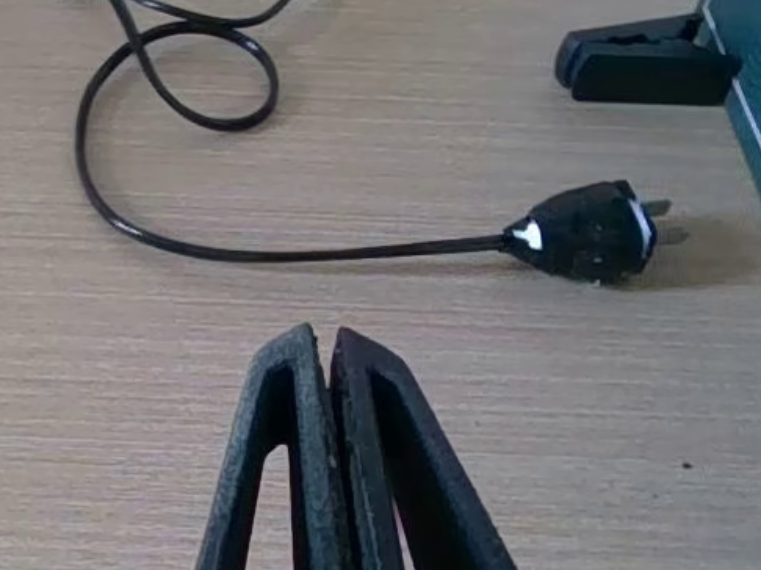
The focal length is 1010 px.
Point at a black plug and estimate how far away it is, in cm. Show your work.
Pixel: (587, 234)
Endpoints: (569, 190), (616, 282)
Size in the image = sqrt((616 - 569)^2 + (282 - 190)^2) = 103 px
Actual size: about 3.6 cm
Distance = focal length * actual size / size in the image = 1010 * 3.6 / 103 = 35.3 cm
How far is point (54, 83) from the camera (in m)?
0.40
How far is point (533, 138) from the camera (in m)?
0.40
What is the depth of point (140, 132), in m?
0.39
